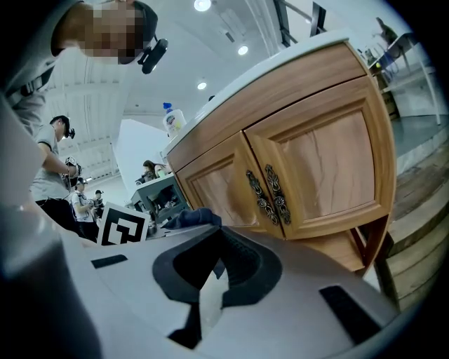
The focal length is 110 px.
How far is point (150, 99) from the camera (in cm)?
349.2
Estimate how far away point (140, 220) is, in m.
0.112
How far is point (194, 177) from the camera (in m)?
0.320
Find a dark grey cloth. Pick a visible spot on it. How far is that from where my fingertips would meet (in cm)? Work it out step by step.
Where the fingertips would meet: pixel (215, 226), depth ≈ 10.7 cm
Dark grey cloth: pixel (201, 216), depth ≈ 20.1 cm
Forward = object depth - fingertip depth = 20.1 - 10.7 = 9.4 cm
Right of the fingertips ≈ -3.4 cm
Down from the fingertips ≈ 2.6 cm
Straight-line distance = √(forward² + right² + down²) = √(9.4² + (-3.4)² + 2.6²) = 10.3 cm
